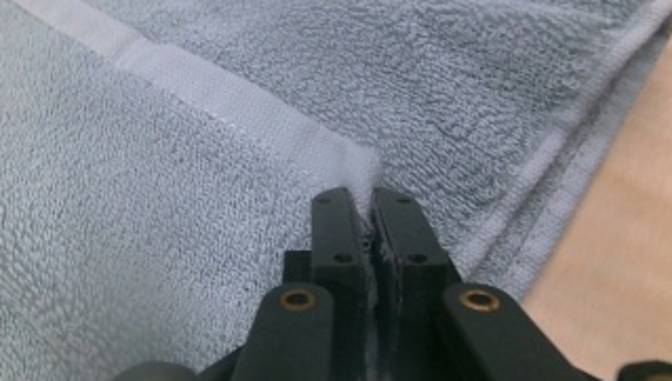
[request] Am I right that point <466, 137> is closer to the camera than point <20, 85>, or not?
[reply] yes
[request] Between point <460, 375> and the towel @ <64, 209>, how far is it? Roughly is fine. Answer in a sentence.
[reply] My estimate is 126 mm.
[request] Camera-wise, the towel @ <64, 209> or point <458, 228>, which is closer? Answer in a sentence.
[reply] That would be point <458, 228>.
